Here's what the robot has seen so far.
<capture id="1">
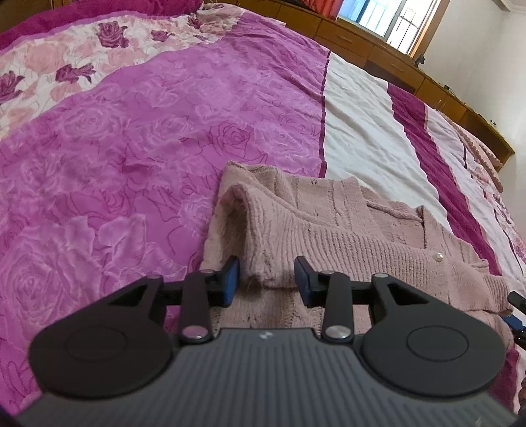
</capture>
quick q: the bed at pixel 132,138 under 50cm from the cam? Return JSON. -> {"estimate": true}
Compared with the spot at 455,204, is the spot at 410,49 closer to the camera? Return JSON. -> {"estimate": false}
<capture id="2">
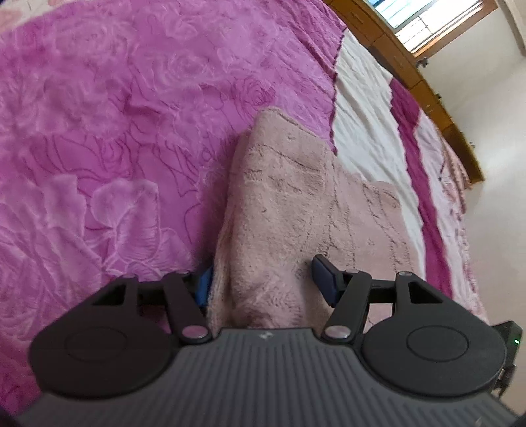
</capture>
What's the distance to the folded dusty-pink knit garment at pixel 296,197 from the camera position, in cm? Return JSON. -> {"estimate_cm": 16.8}
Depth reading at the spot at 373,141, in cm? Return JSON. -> {"estimate_cm": 46.2}
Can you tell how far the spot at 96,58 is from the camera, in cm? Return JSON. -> {"estimate_cm": 15.0}
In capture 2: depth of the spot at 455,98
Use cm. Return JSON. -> {"estimate_cm": 216.8}
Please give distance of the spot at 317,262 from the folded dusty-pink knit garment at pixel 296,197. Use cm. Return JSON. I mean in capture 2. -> {"estimate_cm": 5.2}
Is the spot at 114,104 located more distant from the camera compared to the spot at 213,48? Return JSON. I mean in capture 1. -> {"estimate": false}
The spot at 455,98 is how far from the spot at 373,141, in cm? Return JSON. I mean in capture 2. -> {"estimate_cm": 296.6}
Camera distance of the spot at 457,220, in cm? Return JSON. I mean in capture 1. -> {"estimate_cm": 39.9}
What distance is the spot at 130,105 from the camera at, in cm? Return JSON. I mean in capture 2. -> {"estimate_cm": 15.8}
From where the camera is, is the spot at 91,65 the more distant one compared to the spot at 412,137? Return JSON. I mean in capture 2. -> {"estimate": false}
